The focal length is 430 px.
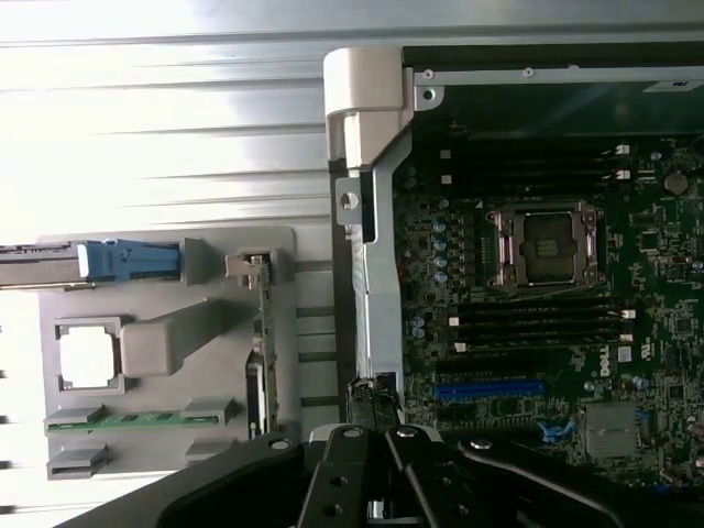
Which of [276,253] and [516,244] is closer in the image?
[276,253]

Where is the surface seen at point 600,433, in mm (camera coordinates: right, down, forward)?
(213, 141, 367)

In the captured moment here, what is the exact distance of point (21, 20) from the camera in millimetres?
366

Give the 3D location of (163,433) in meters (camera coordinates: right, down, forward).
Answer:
(-0.163, 0.143, 0.373)

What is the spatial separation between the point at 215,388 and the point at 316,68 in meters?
0.29

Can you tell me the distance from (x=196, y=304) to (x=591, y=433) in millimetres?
346

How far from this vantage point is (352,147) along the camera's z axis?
0.22 meters

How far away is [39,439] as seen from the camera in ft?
1.24

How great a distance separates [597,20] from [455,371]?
325mm

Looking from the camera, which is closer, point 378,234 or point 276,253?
point 378,234

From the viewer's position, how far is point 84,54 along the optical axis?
1.201 feet

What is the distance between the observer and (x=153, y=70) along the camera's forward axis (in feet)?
1.21

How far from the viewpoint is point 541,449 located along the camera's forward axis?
37.2 cm

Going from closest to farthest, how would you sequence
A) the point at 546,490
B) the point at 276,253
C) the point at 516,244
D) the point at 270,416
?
the point at 546,490
the point at 270,416
the point at 276,253
the point at 516,244

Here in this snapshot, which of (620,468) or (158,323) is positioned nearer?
(158,323)

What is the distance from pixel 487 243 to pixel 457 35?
0.594 ft

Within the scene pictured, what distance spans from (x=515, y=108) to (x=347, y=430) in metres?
0.24

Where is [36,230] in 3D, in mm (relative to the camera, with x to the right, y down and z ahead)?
(-272, -33, 371)

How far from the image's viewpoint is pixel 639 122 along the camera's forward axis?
32.6cm

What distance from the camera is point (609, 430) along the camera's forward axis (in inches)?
14.44

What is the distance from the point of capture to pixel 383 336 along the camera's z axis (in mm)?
211

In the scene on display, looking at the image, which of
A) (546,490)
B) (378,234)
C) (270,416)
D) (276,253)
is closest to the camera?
(546,490)

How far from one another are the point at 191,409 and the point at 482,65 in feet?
1.06
